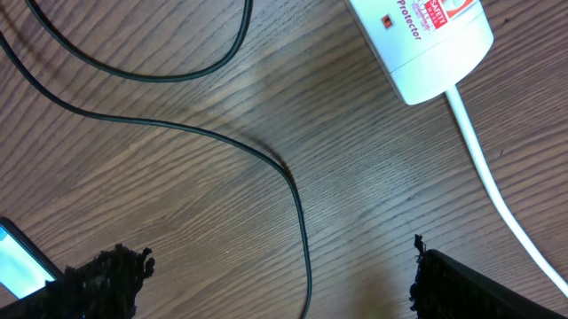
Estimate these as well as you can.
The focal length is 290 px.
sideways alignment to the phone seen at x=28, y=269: Left by 289 mm
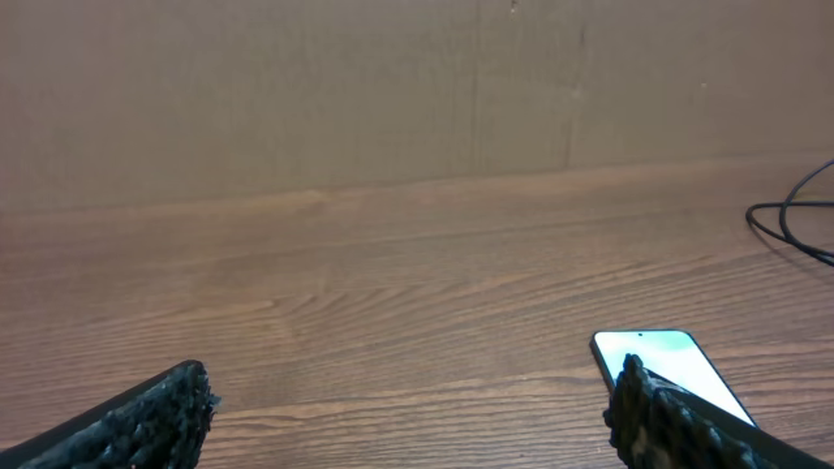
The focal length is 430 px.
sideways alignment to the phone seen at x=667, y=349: Right by 185 mm
